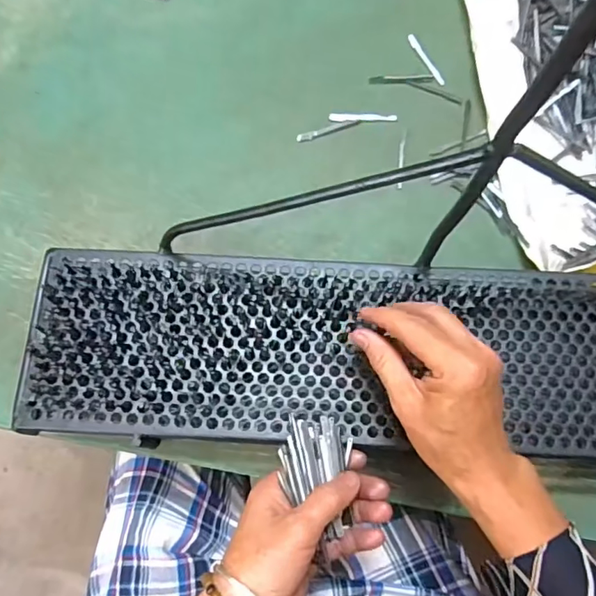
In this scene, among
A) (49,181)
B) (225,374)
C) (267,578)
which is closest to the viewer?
(267,578)

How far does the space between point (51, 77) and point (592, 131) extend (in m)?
0.56

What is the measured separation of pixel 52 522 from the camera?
0.97m

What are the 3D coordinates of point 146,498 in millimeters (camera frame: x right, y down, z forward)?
(-141, 187, 462)

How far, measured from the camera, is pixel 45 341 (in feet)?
1.25

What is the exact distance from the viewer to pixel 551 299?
40.7 centimetres

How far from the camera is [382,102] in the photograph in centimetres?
54.6

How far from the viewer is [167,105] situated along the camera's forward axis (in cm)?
52.9

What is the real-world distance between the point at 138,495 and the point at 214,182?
0.31 meters

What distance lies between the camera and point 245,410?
0.38m

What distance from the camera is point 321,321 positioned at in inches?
15.60

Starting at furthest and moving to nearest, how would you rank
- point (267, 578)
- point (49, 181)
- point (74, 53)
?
1. point (74, 53)
2. point (49, 181)
3. point (267, 578)

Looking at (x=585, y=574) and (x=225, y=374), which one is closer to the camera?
(x=585, y=574)

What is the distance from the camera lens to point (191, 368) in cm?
38.3

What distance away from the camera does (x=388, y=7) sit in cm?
58.4

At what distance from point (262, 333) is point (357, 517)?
0.490ft

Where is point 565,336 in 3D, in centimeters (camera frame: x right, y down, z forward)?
(20.6, 3.1, 39.8)

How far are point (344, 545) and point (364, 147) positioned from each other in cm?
37.3

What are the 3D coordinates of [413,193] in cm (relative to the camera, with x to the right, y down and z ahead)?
(11.2, -10.0, 51.1)

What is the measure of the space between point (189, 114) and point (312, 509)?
0.40 metres

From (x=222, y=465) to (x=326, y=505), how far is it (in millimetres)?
134

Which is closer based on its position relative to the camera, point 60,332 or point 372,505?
point 372,505

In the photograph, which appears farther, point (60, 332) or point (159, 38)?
point (159, 38)
